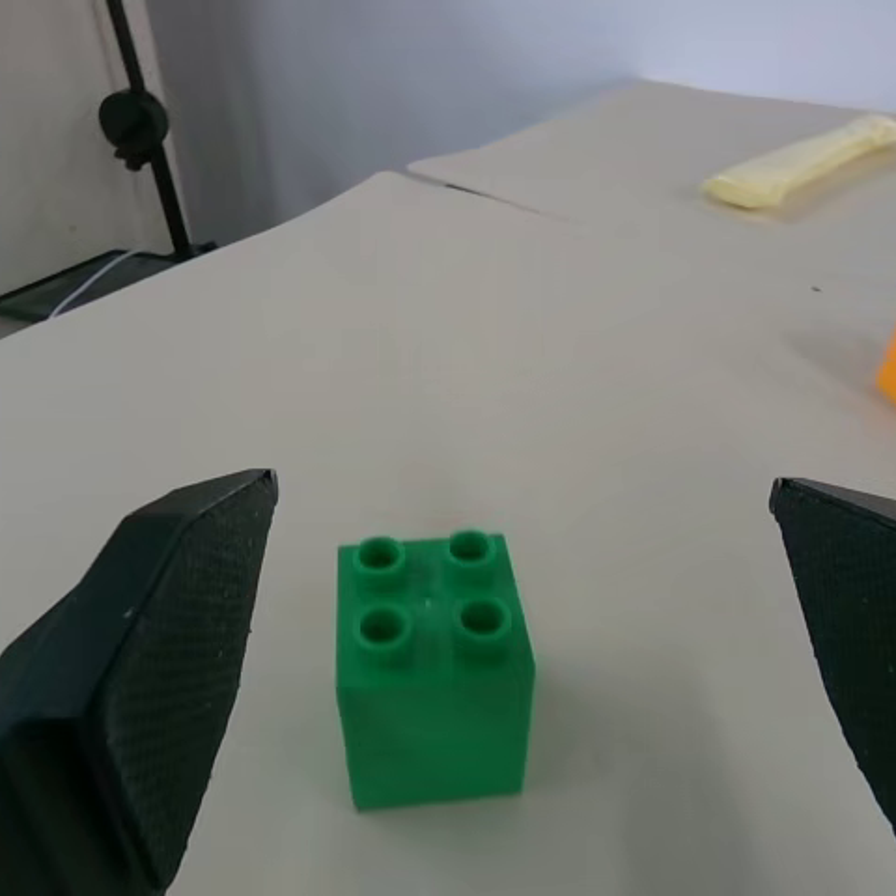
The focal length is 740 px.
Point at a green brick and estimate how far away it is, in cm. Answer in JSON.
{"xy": [437, 661], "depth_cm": 11.6}
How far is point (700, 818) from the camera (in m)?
0.129
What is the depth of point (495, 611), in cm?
11.9
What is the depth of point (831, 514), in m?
0.089
